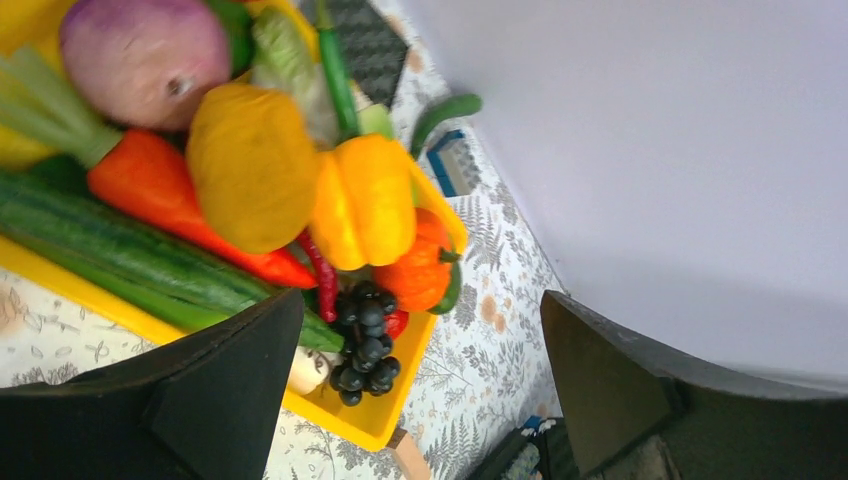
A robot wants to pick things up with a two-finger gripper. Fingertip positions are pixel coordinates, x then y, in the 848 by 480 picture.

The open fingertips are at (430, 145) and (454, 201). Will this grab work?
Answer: Yes

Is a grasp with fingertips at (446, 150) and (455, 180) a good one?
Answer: No

